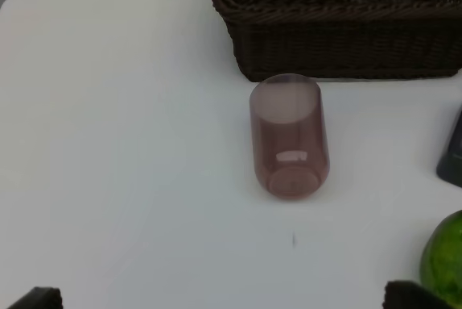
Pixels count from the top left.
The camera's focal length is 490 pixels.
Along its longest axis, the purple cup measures 0.11 meters.
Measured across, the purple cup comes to 0.06 meters.
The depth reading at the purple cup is 0.40 meters.
